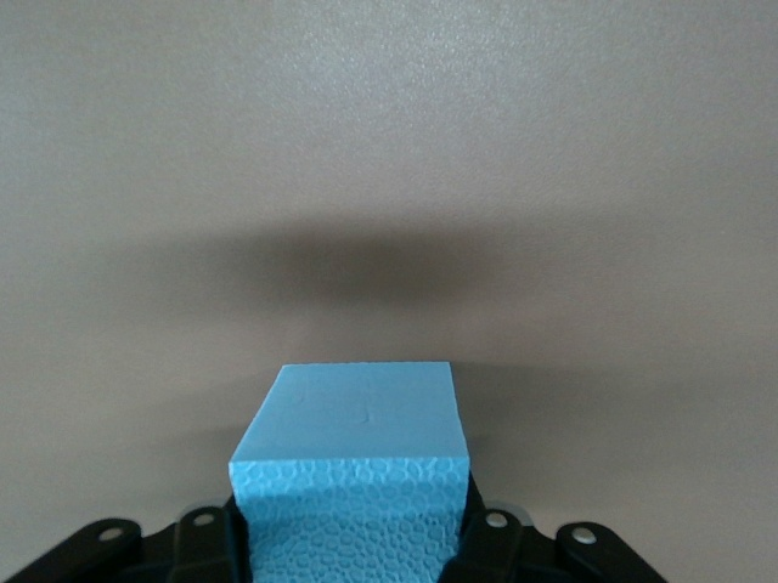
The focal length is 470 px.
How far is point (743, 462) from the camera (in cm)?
18.0
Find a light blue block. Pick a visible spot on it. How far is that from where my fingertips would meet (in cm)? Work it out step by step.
Where the fingertips would meet: at (363, 474), depth ≈ 16.4 cm
Light blue block: at (349, 464), depth ≈ 11.2 cm
Forward = object depth - fingertip depth = 11.2 - 16.4 = -5.2 cm
Right of the fingertips ≈ 0.0 cm
Down from the fingertips ≈ -2.2 cm
Total distance = √(forward² + right² + down²) = √((-5.2)² + 0.0² + (-2.2)²) = 5.6 cm
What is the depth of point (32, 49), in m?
0.138
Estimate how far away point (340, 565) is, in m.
0.120
